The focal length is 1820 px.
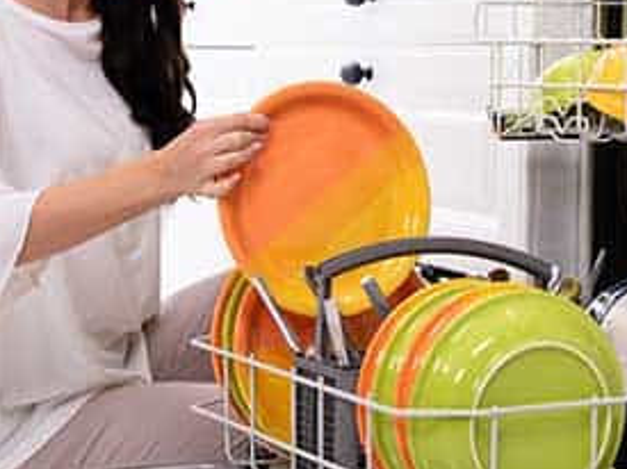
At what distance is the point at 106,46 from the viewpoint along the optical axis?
213 cm

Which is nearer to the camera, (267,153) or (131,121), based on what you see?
(267,153)

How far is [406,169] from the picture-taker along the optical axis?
1.68 metres

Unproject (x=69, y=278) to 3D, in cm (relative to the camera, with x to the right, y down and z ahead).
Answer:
(-28, 5, 210)

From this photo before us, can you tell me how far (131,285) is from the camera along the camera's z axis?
7.13 ft

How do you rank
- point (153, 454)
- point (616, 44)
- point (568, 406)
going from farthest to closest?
point (153, 454), point (616, 44), point (568, 406)

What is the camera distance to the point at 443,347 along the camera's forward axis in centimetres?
130

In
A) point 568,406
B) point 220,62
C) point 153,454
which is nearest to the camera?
point 568,406

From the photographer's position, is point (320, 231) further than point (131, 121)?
No

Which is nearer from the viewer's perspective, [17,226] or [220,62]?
[17,226]

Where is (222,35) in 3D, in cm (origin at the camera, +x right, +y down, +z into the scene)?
(-15, -33, 305)

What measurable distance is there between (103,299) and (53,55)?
0.29 metres

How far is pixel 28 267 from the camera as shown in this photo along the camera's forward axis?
2.01m

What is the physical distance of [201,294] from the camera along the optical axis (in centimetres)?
226

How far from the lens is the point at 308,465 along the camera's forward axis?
1.46m

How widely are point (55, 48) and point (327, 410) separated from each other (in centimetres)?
83

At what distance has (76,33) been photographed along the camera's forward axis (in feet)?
6.88

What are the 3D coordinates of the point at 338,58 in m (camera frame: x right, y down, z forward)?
(0.04, -0.25, 2.55)

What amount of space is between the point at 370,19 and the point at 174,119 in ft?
1.31

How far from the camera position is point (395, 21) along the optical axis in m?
2.35

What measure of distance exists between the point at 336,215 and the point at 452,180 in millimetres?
595

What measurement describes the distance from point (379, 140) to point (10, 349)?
58cm

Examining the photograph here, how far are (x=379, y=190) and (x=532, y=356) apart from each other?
0.41m
